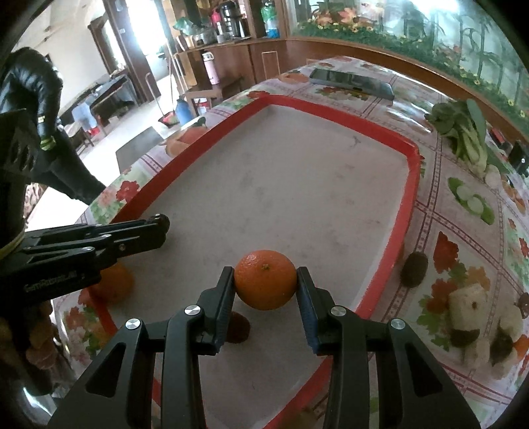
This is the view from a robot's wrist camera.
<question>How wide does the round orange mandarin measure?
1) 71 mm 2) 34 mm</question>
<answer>2) 34 mm</answer>
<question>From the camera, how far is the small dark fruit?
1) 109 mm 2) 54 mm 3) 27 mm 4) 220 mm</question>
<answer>1) 109 mm</answer>
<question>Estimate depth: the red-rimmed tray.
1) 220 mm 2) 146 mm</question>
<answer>2) 146 mm</answer>
